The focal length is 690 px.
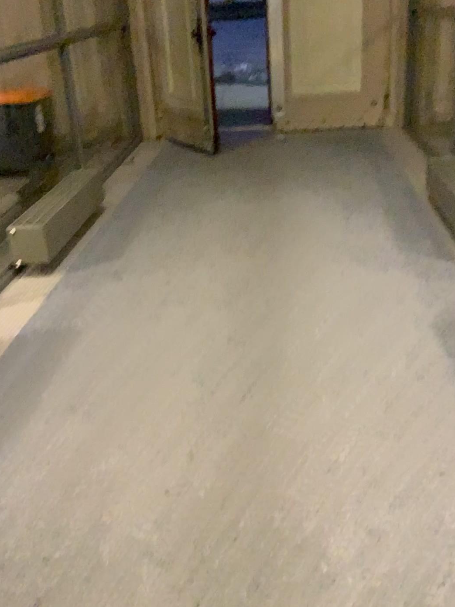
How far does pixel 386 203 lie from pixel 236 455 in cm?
255

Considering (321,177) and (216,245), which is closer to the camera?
(216,245)

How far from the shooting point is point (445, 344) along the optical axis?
2.77 metres

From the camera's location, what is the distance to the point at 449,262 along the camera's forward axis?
3.49 metres

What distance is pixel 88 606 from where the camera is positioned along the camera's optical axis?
5.81ft

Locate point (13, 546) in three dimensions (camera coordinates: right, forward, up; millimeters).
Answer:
(-583, 1966, -662)

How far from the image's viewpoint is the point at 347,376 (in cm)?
261

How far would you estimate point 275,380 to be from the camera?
2.62 metres

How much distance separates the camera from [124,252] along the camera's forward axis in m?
3.86

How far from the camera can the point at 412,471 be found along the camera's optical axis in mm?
2119

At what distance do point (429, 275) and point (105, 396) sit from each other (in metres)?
1.69

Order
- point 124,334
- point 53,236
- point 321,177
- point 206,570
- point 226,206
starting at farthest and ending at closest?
point 321,177 > point 226,206 > point 53,236 > point 124,334 > point 206,570

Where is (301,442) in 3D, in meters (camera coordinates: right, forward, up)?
(0.24, 2.28, -0.45)

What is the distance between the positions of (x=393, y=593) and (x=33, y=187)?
3687 mm

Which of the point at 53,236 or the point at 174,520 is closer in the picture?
the point at 174,520

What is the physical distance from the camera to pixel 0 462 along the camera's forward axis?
2.30m

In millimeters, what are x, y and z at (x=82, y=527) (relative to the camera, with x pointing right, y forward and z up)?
(-406, 2009, -625)

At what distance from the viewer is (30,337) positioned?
3053 millimetres

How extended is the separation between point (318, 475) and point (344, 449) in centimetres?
15

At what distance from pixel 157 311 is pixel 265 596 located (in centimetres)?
164

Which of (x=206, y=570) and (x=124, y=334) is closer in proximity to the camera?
(x=206, y=570)

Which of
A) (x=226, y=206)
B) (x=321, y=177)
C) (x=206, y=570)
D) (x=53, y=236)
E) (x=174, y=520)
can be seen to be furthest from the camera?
(x=321, y=177)

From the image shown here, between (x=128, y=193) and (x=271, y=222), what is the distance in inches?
49.1
